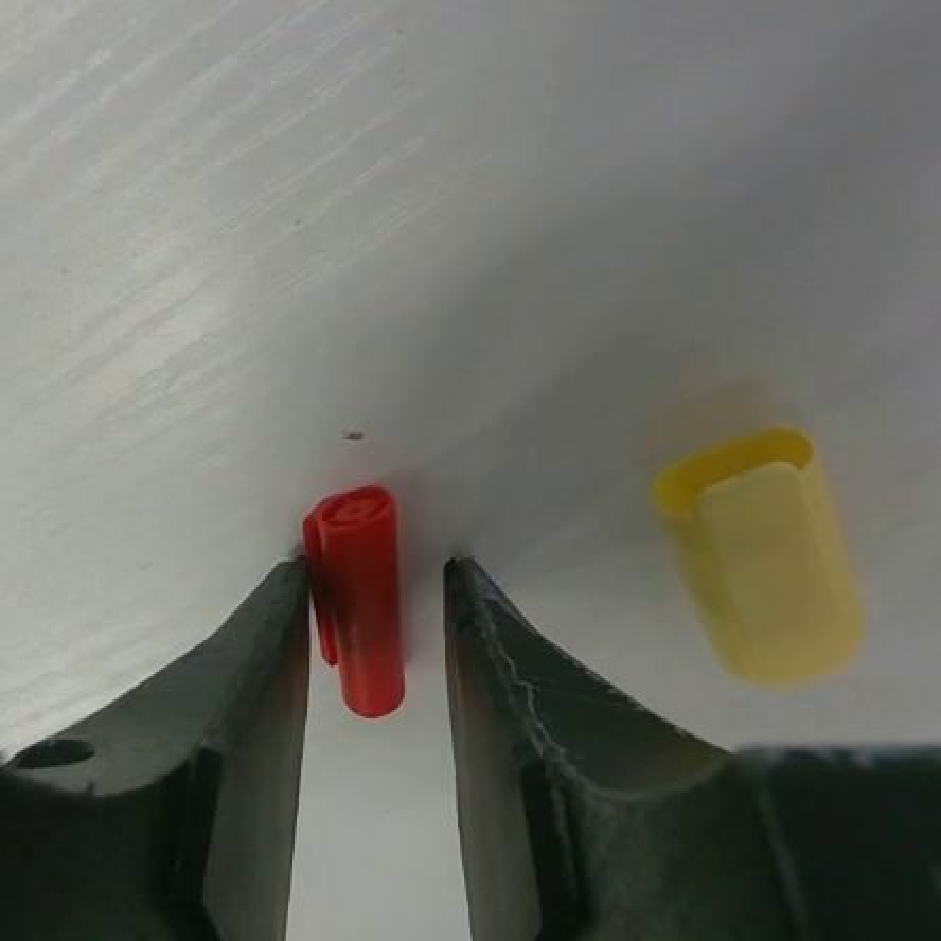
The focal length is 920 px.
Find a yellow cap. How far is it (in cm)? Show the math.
Pixel: (761, 554)
Edges: (689, 592), (842, 532)
Size in pixels = sqrt((842 - 689)**2 + (592 - 532)**2) = 164 px
Real size ~ 2.3 cm
Distance = focal length * real size / size in pixels = 920 * 2.3 / 164 = 12.9 cm
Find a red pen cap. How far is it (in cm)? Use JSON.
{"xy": [361, 600], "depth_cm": 14.3}
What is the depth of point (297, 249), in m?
0.120
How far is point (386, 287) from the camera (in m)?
0.123
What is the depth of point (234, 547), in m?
0.147
